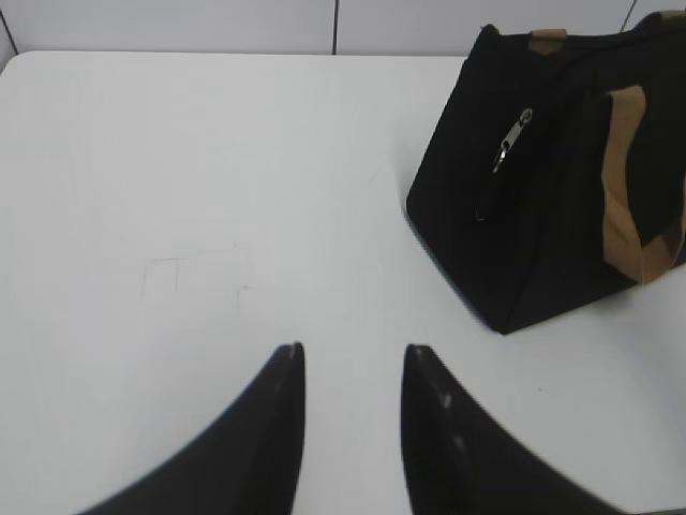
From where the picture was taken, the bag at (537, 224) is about 35.6 cm away.
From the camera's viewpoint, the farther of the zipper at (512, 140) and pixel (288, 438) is the zipper at (512, 140).
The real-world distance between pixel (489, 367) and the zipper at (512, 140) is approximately 17.3 cm.
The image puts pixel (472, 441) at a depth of 7.9 cm.
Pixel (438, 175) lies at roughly 43.2 cm from the camera.
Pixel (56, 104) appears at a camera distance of 61.7 cm.
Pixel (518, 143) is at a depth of 34.2 cm.
